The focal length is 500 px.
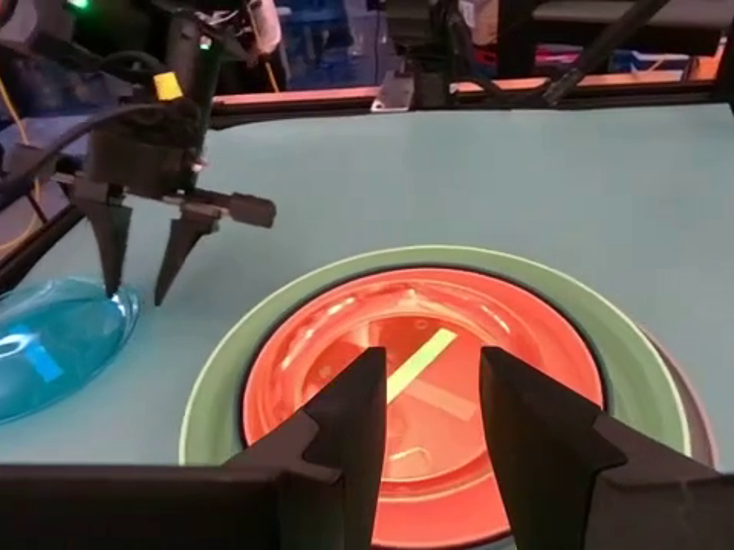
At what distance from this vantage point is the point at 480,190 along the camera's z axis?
0.498 meters

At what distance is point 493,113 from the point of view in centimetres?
64.9

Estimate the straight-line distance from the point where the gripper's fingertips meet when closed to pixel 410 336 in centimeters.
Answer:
20.4

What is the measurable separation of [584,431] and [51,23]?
0.337 m

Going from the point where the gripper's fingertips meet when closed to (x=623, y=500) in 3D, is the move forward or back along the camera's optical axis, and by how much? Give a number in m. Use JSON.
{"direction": "back", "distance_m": 0.058}

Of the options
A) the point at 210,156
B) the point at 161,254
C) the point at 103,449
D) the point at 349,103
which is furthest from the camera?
the point at 349,103

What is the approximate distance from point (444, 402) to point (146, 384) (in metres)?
0.206

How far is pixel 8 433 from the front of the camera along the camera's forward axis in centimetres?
32.3

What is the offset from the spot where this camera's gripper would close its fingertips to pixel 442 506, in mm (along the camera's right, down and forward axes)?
(19, 83, 107)

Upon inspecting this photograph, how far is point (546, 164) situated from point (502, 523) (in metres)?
0.416

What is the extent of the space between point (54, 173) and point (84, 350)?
129mm

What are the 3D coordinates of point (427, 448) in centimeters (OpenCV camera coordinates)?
(3.1, 8.9, 25.2)

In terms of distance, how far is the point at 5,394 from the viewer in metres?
0.347

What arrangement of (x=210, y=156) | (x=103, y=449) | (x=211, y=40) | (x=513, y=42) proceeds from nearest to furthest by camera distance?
1. (x=103, y=449)
2. (x=211, y=40)
3. (x=210, y=156)
4. (x=513, y=42)

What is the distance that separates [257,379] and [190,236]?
150 millimetres

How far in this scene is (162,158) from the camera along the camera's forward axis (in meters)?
0.341

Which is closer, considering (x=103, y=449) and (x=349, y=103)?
(x=103, y=449)

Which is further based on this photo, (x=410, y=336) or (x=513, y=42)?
(x=513, y=42)

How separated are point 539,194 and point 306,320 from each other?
285mm

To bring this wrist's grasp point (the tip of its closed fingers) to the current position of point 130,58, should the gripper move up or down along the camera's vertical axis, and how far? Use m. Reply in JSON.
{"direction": "up", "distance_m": 0.159}

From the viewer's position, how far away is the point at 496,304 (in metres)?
0.314

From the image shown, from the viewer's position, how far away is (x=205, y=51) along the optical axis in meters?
0.350

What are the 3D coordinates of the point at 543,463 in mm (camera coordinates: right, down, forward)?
(26, 28, 71)

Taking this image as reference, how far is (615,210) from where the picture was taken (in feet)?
1.453

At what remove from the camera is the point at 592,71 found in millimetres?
660

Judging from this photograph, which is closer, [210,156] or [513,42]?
[210,156]

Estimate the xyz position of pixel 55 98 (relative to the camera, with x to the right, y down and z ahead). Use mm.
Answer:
(-2077, -1180, 3369)
